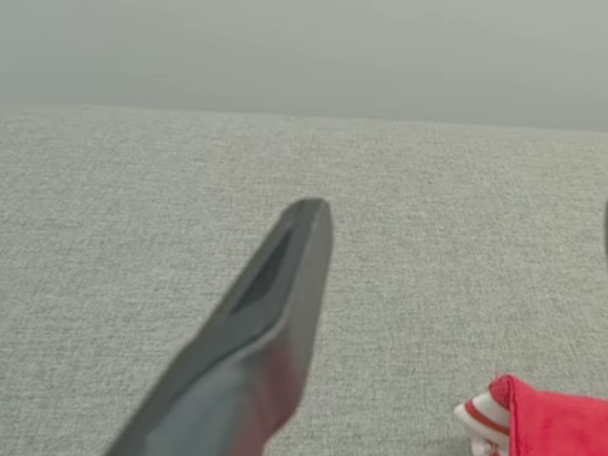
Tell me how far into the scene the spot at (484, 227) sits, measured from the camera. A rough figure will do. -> 36 cm
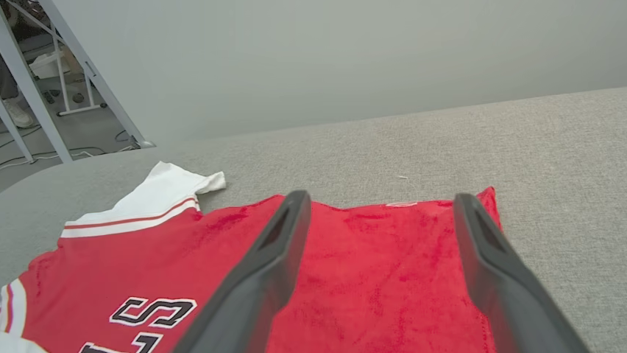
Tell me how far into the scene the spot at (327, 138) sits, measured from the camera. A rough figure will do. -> 45 cm
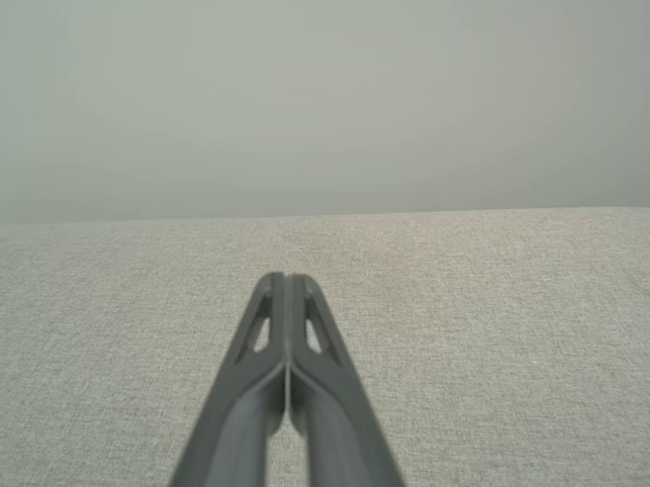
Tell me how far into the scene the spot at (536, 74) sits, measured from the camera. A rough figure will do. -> 58 cm
